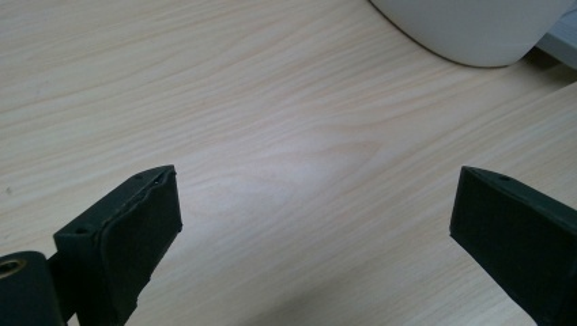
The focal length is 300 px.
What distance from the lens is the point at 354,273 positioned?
0.142m

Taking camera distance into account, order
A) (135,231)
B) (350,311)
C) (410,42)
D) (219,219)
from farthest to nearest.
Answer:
(410,42)
(219,219)
(350,311)
(135,231)

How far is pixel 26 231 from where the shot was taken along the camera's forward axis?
15.6 cm

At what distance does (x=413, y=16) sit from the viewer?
0.213m

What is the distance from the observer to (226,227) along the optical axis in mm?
155

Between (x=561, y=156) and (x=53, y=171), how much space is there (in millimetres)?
298

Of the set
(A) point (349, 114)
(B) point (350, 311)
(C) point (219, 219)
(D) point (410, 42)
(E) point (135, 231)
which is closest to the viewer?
(E) point (135, 231)

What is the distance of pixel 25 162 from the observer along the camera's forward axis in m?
0.177

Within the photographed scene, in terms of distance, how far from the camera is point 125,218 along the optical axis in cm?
6.7

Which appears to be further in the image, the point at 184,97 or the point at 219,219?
the point at 184,97

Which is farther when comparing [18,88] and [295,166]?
[18,88]

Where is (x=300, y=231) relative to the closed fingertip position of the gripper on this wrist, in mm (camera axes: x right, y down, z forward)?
(-4, 28, 40)

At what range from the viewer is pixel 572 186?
0.161 m

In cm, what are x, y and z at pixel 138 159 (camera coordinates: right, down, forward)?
(-9.0, -0.2, 17.7)

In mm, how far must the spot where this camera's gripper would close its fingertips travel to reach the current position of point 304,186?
53

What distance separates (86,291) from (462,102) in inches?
8.48

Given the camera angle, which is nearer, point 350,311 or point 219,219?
point 350,311

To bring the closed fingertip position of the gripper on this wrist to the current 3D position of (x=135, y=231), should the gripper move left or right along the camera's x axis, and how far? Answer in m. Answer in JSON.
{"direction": "left", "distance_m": 0.047}

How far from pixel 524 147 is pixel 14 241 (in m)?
0.289

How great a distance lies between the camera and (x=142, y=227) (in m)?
0.073

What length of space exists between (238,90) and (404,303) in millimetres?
160

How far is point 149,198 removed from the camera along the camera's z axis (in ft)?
0.249

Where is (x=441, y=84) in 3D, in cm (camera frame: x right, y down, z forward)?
(10.5, -5.4, 20.2)

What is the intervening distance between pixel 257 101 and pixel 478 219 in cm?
14.8

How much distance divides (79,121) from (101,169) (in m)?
0.044

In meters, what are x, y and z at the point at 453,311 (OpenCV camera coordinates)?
(0.075, 0.068, 0.134)

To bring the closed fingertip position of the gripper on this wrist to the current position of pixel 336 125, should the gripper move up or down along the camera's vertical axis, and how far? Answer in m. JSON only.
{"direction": "up", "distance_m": 0.031}
